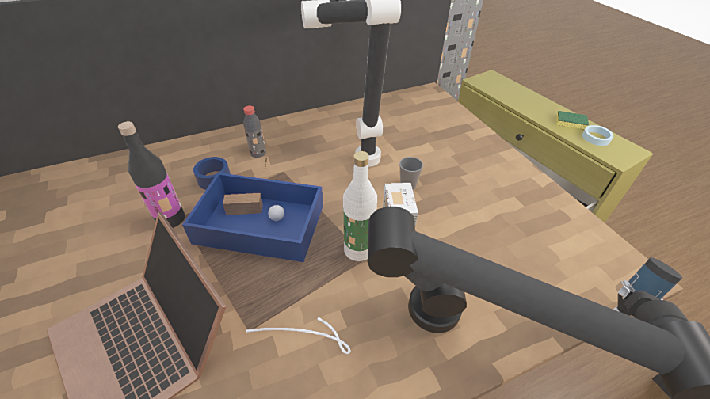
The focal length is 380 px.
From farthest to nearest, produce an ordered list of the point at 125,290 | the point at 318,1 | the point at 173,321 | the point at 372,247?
the point at 318,1, the point at 125,290, the point at 173,321, the point at 372,247

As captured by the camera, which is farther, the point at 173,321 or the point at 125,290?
the point at 125,290

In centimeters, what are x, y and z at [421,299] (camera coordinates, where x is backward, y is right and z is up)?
(-76.5, 13.4, -20.0)

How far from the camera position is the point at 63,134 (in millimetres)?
1162

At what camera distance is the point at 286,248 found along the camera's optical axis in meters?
0.919

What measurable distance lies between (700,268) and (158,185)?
2.320 metres

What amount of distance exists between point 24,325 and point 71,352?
6.11 inches

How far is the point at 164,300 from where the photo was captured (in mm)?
824

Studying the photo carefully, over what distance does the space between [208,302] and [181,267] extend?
115mm

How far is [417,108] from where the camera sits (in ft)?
4.831

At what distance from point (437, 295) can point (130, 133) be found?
0.735 meters

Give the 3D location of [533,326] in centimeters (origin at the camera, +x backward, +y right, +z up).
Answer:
(-83.5, 39.0, -27.8)

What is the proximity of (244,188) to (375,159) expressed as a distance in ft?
1.328

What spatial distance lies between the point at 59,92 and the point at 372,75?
88.8 centimetres

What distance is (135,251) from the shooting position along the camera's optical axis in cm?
96.9

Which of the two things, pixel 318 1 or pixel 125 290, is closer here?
pixel 125 290

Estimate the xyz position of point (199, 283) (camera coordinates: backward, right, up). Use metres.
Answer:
(-0.723, -0.294, -0.158)

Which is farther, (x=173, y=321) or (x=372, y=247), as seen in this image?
(x=173, y=321)

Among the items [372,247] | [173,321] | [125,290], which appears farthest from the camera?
[125,290]

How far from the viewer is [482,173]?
3.933 ft

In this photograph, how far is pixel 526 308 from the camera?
624mm

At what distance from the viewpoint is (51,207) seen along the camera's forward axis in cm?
107.7

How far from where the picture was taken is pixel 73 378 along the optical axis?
0.736 m
